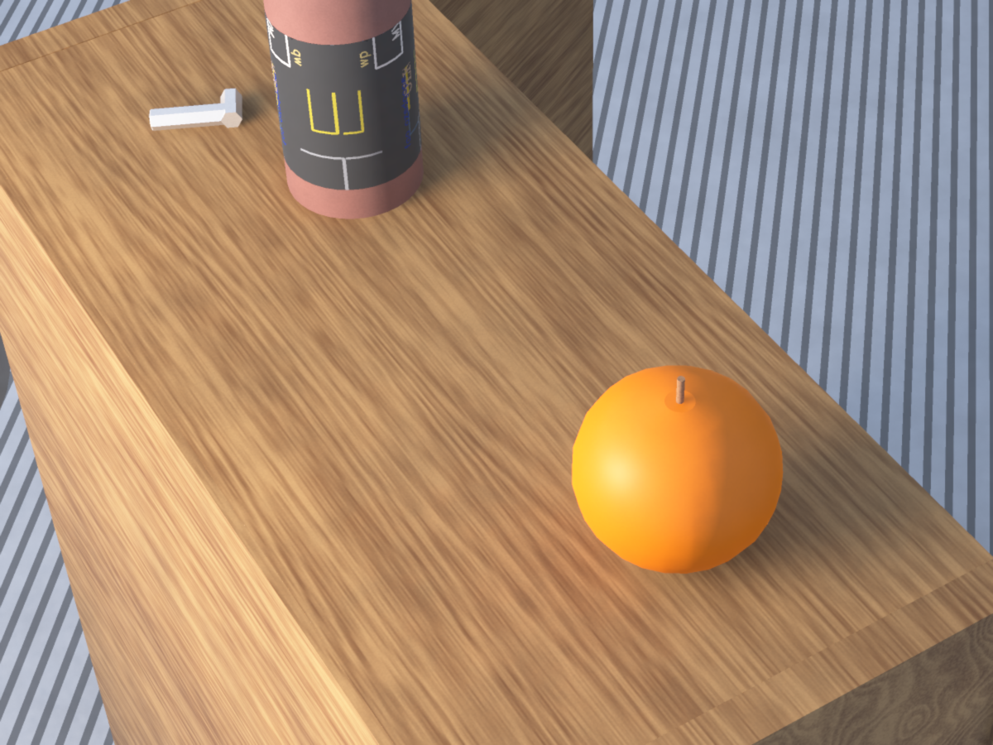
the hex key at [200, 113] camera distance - 86 cm
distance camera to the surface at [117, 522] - 92 cm
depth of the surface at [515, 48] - 116 cm
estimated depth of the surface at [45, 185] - 85 cm
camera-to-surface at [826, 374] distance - 177 cm
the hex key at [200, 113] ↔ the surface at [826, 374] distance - 100 cm
